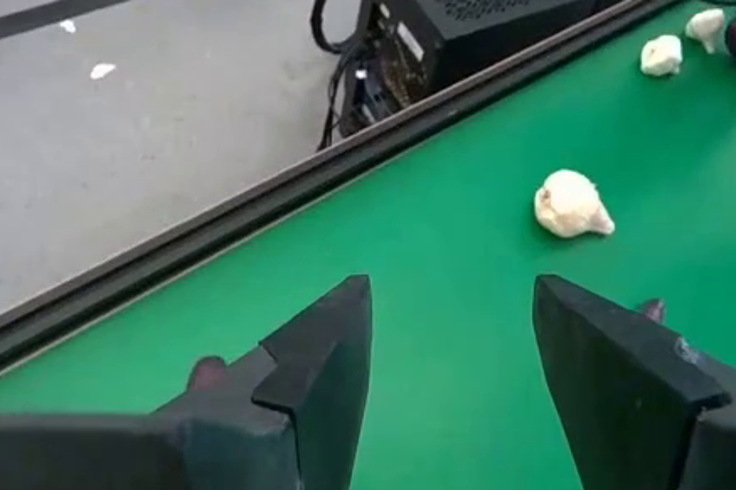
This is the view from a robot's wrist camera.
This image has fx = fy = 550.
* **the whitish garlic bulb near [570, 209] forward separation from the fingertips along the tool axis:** 25 centimetres
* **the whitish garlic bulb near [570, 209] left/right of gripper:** right
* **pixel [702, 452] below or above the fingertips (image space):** below
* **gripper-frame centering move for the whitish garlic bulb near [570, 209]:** 10 centimetres to the right / 7 centimetres down
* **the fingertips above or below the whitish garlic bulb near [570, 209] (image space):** below
